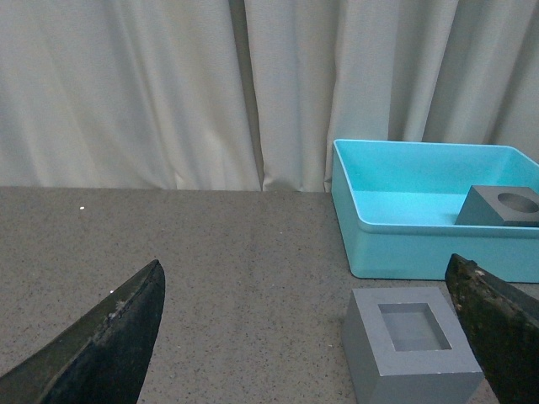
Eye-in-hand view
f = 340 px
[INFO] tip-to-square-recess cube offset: right: 12 cm; down: 20 cm; forward: 12 cm
